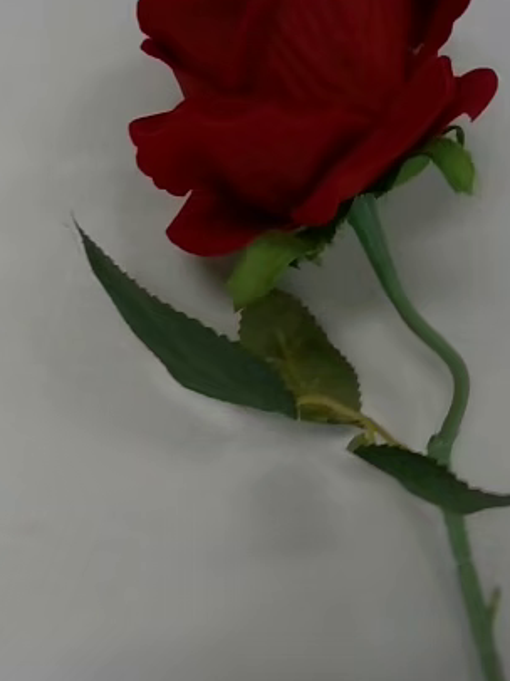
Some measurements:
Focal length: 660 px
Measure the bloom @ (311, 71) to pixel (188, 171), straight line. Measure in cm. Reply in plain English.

The 3D distance between the bloom @ (311, 71) and pixel (188, 171) comes to 3.6 cm.

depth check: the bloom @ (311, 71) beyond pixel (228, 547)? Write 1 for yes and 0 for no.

0

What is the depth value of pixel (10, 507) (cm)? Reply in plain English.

From the viewpoint of this photo, pixel (10, 507) is 19.1 cm away.

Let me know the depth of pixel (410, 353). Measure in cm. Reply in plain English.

Pixel (410, 353) has a depth from the camera of 20.7 cm.

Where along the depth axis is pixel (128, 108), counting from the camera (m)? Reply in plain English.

Pixel (128, 108) is at a depth of 0.193 m.

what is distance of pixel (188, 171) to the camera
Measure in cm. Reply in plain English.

Pixel (188, 171) sits 15.5 cm from the camera.

